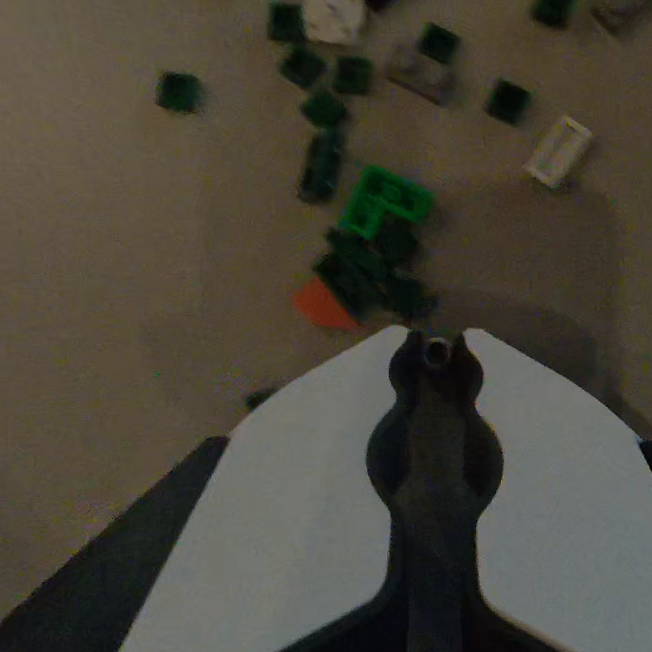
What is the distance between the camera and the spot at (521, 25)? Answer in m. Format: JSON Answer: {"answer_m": 0.152}
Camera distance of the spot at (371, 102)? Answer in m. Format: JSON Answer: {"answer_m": 0.157}
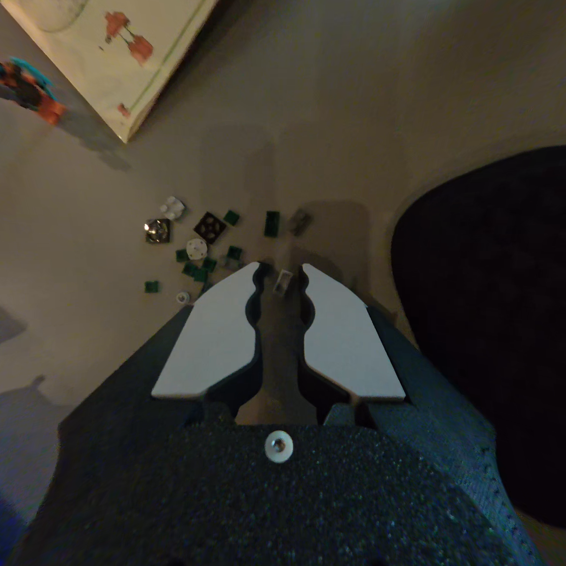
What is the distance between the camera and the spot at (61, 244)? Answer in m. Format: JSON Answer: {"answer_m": 0.174}
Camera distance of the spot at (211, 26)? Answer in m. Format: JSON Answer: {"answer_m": 0.169}
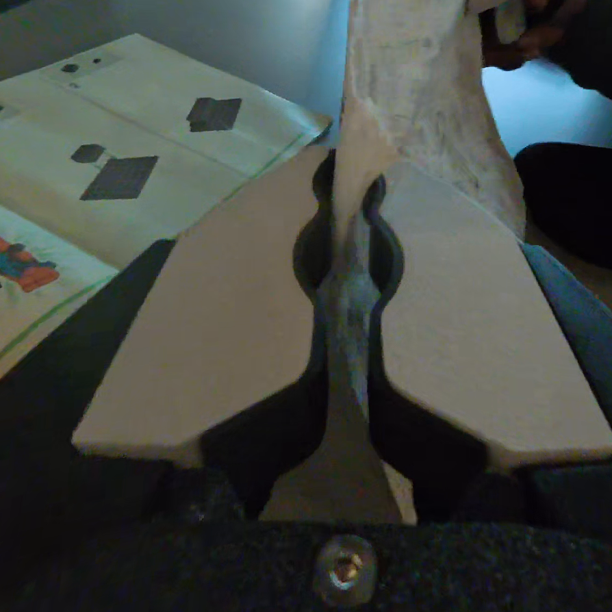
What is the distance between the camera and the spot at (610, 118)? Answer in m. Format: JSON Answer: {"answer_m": 0.485}
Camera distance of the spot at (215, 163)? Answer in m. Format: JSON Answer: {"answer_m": 0.327}
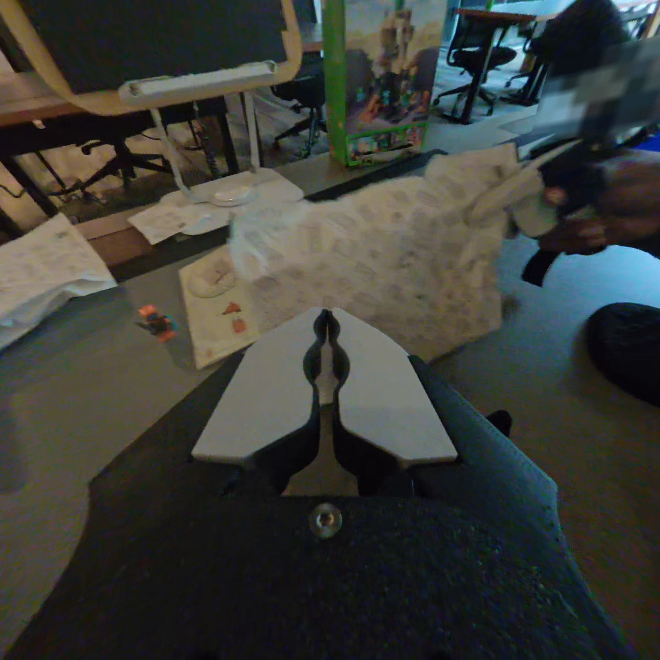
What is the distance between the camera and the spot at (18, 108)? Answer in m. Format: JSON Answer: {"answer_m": 1.016}
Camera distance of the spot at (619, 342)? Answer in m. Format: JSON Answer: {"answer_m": 0.275}
